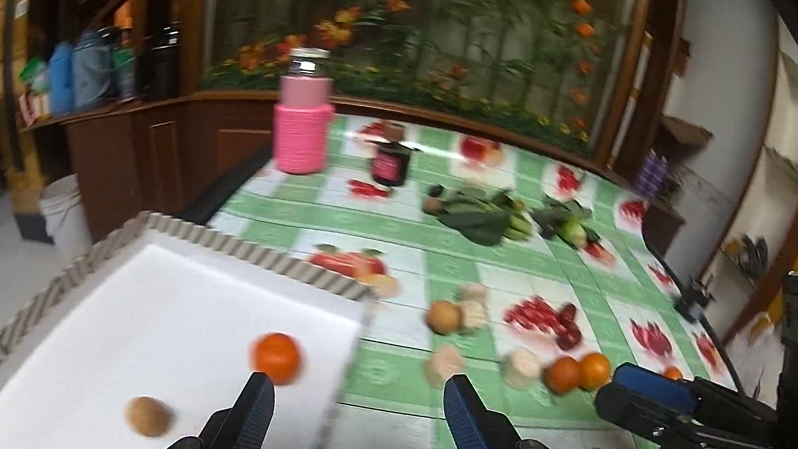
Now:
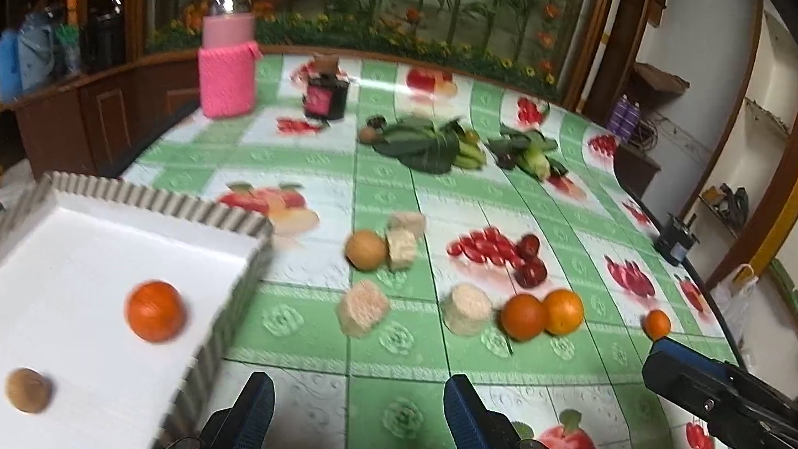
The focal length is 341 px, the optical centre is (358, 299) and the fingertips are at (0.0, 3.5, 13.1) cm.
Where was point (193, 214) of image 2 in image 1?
[301, 275]
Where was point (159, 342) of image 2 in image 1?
[283, 385]
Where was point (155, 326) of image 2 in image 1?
[282, 372]
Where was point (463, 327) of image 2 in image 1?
[518, 382]
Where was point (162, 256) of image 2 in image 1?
[270, 308]
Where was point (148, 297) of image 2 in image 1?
[278, 347]
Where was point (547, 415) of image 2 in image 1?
out of view
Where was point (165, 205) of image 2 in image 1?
[274, 264]
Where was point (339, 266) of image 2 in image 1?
[420, 328]
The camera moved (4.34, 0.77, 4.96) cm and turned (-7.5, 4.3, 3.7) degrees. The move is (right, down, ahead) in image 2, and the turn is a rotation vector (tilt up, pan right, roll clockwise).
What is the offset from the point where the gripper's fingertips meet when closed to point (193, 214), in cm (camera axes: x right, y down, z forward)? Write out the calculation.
In image 1: (301, 275)
Lens distortion: too large to triangulate
Depth by eye ~ 20.1 cm
Right of the camera ~ -10.8 cm
Down from the camera ~ -5.6 cm
From the fingertips = (right, down, depth) - fingertips = (-10.8, -5.6, 20.1) - (0.0, 3.5, 13.1) = (-10.8, -9.1, 7.0) cm
If I closed now, would that point be between the fingertips? no
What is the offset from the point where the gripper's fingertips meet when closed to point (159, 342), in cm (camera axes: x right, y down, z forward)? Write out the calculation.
In image 1: (283, 385)
Lens distortion: too large to triangulate
Depth by eye ~ 16.3 cm
Right of the camera ~ -10.8 cm
Down from the camera ~ 2.3 cm
From the fingertips = (right, down, depth) - fingertips = (-10.8, 2.3, 16.3) - (0.0, 3.5, 13.1) = (-10.8, -1.2, 3.2) cm
If I closed now, would that point be between the fingertips? no
